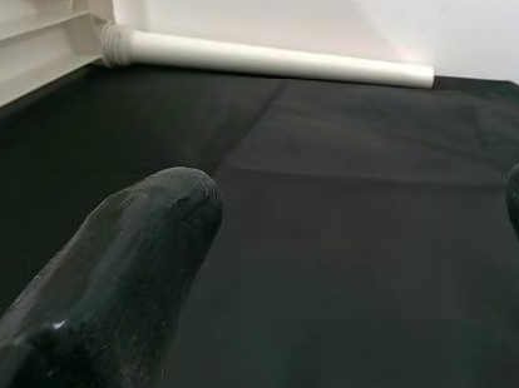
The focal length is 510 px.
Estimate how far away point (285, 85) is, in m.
0.559
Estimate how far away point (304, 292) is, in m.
0.239
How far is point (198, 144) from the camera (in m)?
0.400
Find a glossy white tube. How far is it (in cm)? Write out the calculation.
Location: (124, 45)
Endpoints: (102, 43), (431, 67)
Apparent span = sqrt((431 - 102)^2 + (67 - 43)^2) = 330 px
Physical span: about 38.7 cm
Distance from the camera = focal length * physical span / apparent span = 510 * 38.7 / 330 = 59.8 cm
